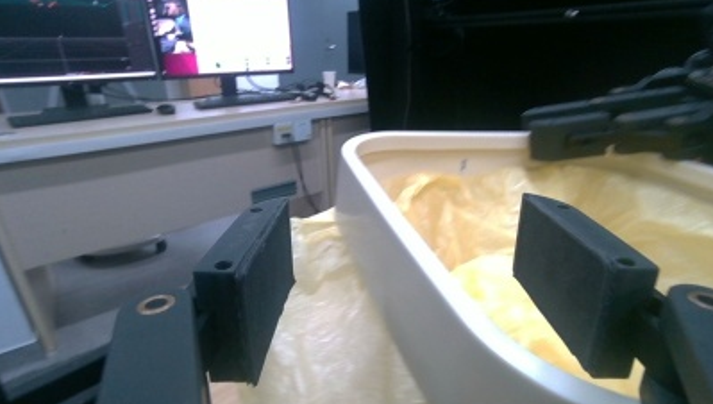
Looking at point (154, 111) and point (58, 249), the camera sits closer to point (58, 249).
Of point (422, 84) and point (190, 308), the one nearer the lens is point (190, 308).
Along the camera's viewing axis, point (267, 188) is 5.3 ft out.
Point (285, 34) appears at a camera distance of 6.0 ft.
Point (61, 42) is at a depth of 4.6 ft.
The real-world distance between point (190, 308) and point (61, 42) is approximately 5.9 ft.
